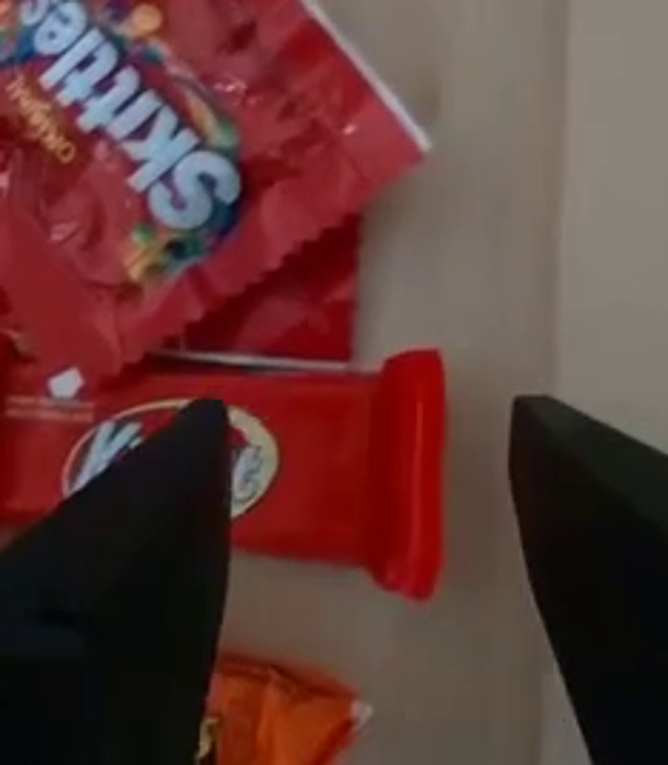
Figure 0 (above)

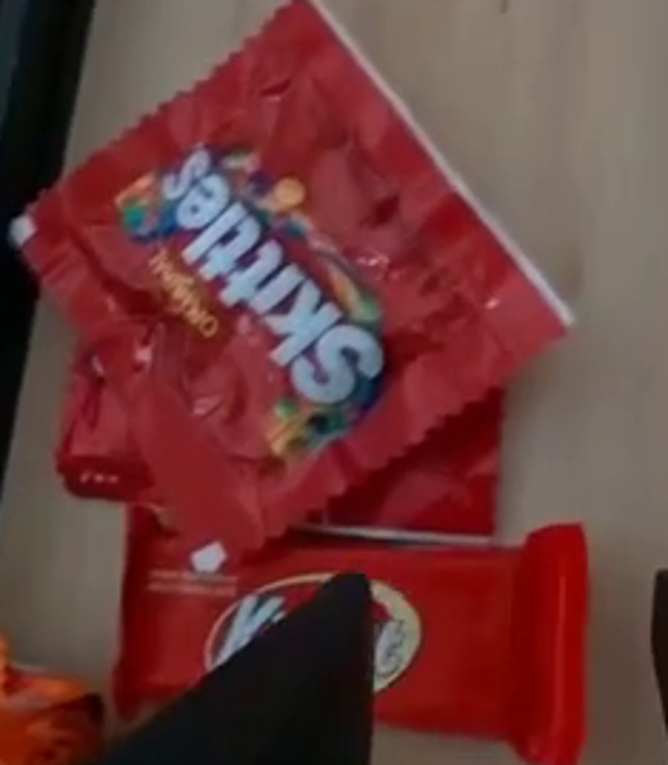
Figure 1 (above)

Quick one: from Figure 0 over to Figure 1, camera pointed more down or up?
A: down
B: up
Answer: B
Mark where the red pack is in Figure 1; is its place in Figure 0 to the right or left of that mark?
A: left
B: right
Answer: A
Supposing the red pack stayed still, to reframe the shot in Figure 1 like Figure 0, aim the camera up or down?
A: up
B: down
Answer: B
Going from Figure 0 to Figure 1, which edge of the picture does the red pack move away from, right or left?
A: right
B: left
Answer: B
